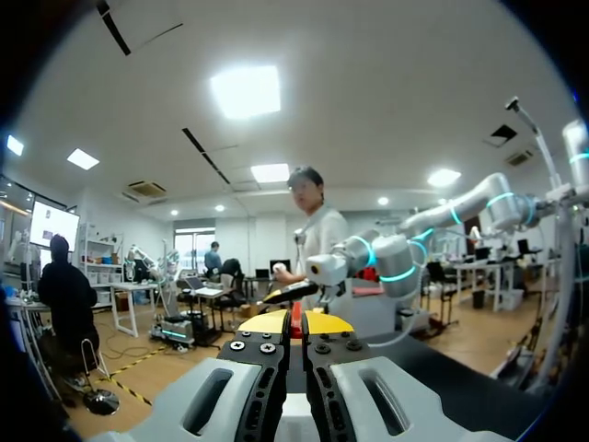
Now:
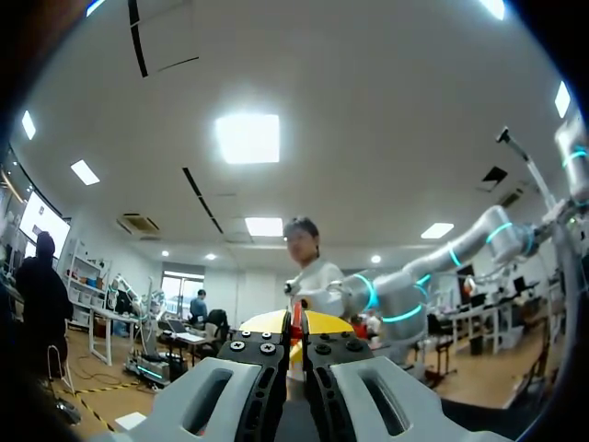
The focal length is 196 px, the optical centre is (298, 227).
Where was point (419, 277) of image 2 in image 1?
[421, 231]
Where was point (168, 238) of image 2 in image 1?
[176, 198]
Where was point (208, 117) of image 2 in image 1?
[201, 77]
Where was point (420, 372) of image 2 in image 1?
[424, 319]
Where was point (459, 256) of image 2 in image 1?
[460, 215]
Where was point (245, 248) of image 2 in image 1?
[253, 195]
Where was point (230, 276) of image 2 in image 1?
[241, 224]
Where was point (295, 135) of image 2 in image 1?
[295, 84]
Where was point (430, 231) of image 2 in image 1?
[436, 178]
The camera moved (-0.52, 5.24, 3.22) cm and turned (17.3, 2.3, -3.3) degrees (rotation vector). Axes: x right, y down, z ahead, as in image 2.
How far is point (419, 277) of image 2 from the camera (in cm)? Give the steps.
Match in image 1: (421, 231)
Lens distortion: too large to triangulate
Depth ~ 66.0 cm
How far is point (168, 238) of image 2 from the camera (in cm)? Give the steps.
Match in image 1: (176, 198)
Lens distortion: too large to triangulate
Depth ~ 366.4 cm
